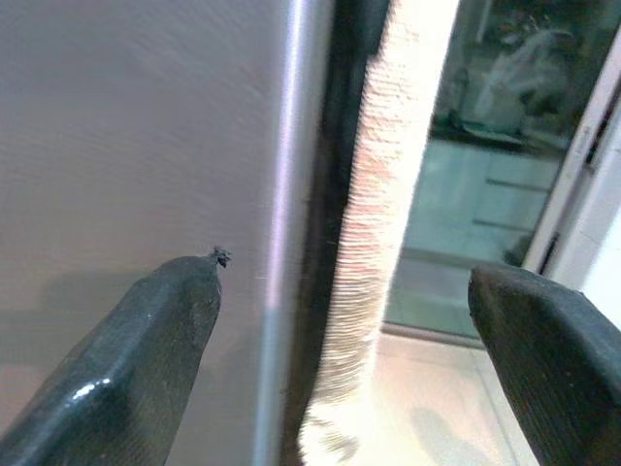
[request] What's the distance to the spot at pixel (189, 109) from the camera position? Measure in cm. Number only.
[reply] 11
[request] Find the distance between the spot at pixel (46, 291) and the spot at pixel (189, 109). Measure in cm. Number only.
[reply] 9
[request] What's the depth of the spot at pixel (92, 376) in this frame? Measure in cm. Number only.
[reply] 6
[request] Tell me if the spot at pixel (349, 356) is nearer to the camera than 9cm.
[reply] No.
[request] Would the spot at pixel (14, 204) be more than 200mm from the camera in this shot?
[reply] No.
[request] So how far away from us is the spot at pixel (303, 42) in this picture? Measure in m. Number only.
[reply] 0.10
